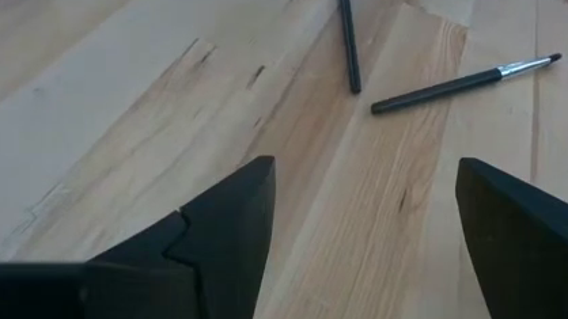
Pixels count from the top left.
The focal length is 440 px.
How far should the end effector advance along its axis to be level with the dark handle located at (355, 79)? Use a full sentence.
To be level with the dark handle located at (355, 79), the gripper must still advance 114 mm.

